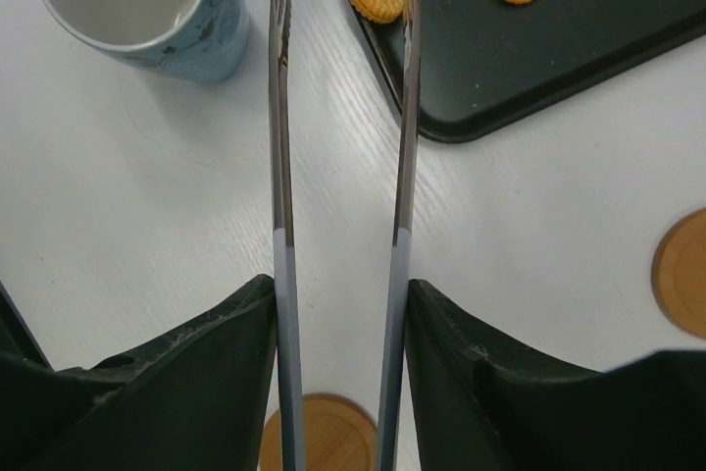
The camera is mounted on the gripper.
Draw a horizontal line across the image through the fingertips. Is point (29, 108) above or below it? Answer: Above
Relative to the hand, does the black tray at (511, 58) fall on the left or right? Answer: Right
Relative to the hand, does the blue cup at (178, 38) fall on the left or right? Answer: Left
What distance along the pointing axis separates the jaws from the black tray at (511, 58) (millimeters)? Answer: 179 millimeters
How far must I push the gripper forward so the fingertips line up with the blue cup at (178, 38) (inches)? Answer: 4.1 inches
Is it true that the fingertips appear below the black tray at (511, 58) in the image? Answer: Yes
